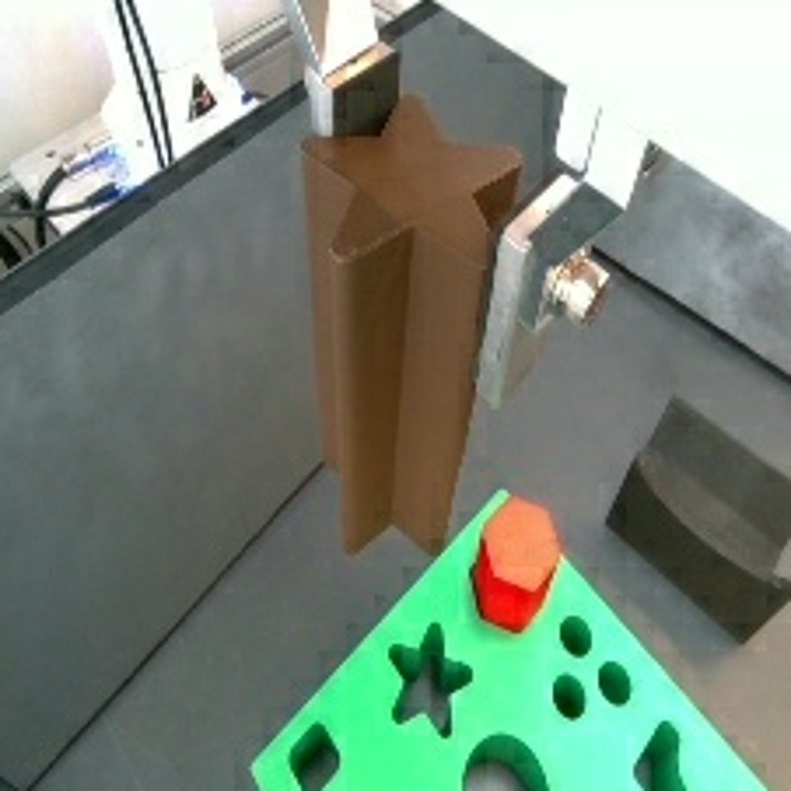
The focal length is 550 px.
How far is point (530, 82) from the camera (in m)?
0.637
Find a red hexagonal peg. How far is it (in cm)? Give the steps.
Location: (512, 572)
Edge pixels: (482, 553), (551, 578)
Span in pixels = √((551 - 482)² + (578 - 553)²) = 73 px
Actual span ≈ 4.4 cm
Depth = focal length × actual span / span in pixels = 550 × 4.4 / 73 = 33.2 cm
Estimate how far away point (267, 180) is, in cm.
46.7
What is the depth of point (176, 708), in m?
0.401
